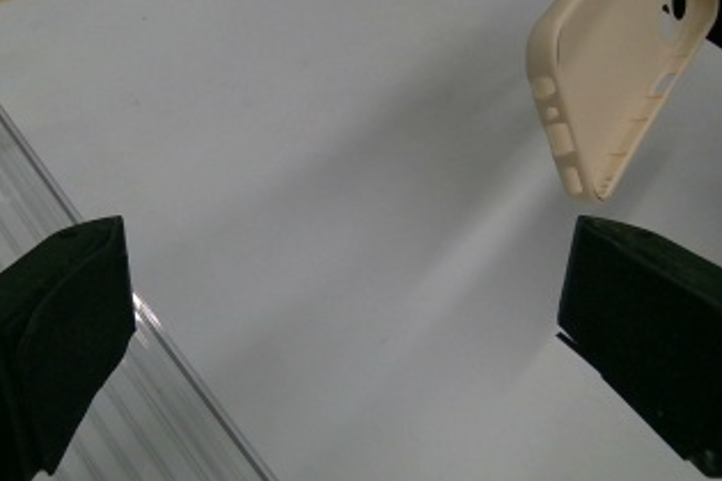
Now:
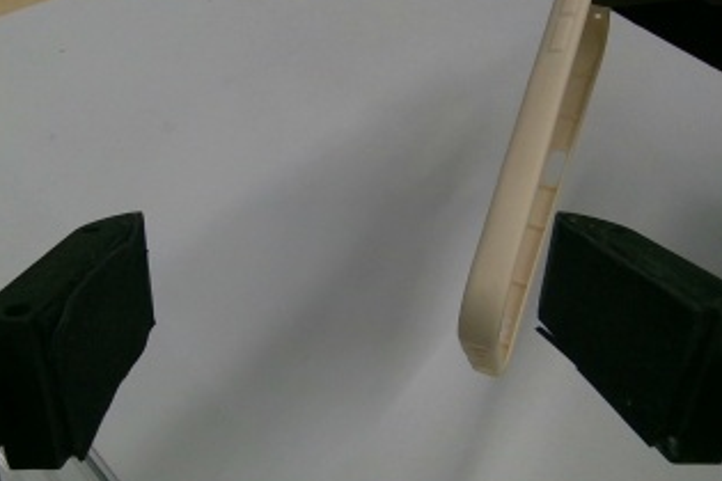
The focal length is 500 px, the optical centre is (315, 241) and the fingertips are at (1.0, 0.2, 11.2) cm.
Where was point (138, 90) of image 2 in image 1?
[216, 63]
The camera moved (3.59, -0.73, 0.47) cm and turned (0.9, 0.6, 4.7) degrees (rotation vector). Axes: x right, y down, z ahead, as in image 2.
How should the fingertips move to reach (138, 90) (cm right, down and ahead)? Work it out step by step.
Match in image 1: (216, 63)
Lens distortion: small
Without the rotation = (216, 63) rotated by (-0.9, -0.6, -4.7) degrees = (197, 80)
Shift in x = 197 - 138 = 59 px
Pixels from centre = 197 - 315 = -118 px
Depth = (focal length * move right - pixels from centre * move ahead) / shift = (500 * 3.59 - (-118) * 0.47) / 59 = (1795 - (-55.46)) / 59 = 1850.46 / 59 = 31.4 cm
Right of the camera = (x - centre x) * depth / focal length = (138 - 315) * 31.4 / 500 = -11.1 cm
Down from the camera = (y - centre y) * depth / focal length = (90 - 241) * 31.4 / 500 = -9.5 cm
Offset = (right, down, depth) - fingertips = (-11.1, -9.5, 31.4) - (1.0, 0.2, 11.2) = (-12.1, -9.7, 20.2) cm
Would the fingertips close on that exact spot? no
